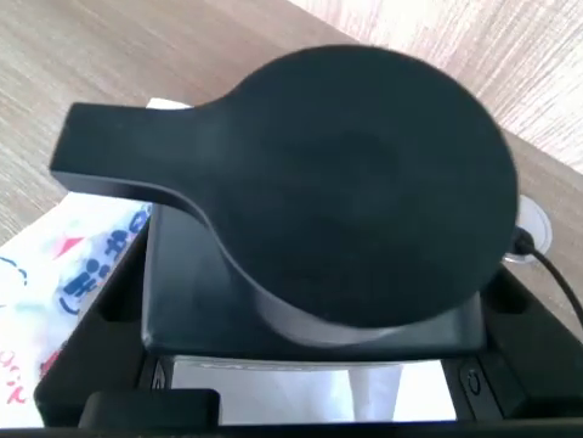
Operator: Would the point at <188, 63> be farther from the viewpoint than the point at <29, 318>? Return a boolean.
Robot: true
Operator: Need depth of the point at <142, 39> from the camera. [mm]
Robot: 338
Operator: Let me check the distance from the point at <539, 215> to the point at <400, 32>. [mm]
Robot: 183
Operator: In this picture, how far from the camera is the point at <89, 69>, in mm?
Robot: 318
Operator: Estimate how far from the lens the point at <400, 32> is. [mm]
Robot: 327
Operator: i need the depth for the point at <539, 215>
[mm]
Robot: 317
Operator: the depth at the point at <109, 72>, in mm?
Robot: 320
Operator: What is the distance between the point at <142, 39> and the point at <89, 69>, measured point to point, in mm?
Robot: 55
